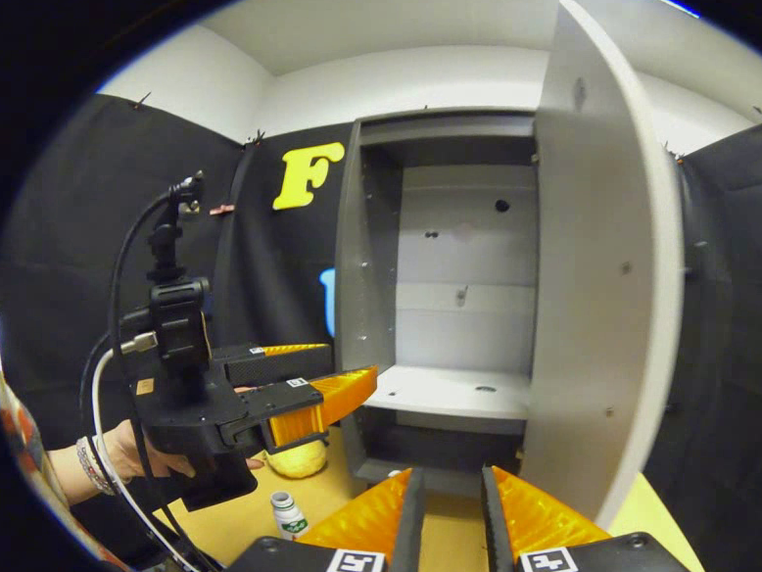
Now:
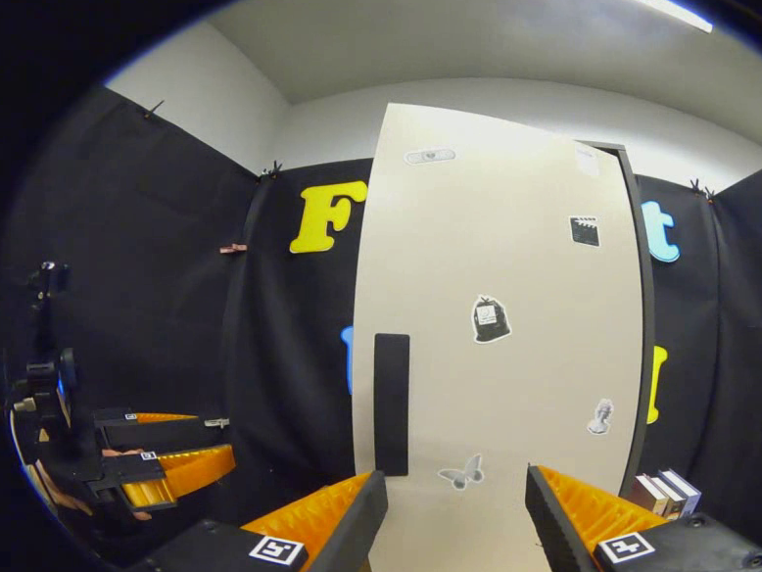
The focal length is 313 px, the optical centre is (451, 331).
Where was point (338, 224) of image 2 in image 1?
[317, 182]
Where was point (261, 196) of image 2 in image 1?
[245, 162]
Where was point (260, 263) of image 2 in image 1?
[246, 220]
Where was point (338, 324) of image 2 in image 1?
[318, 268]
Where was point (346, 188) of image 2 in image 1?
[324, 150]
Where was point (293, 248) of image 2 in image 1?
[276, 205]
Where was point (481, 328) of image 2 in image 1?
moved
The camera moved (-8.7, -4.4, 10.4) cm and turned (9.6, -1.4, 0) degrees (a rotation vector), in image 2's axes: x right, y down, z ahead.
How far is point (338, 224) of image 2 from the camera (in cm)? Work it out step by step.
Match in image 1: (317, 182)
Lens distortion: too large to triangulate
Estimated depth ≈ 91.0 cm
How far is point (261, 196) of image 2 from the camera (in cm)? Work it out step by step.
Match in image 1: (245, 162)
Lens distortion: too large to triangulate
Estimated depth ≈ 93.2 cm
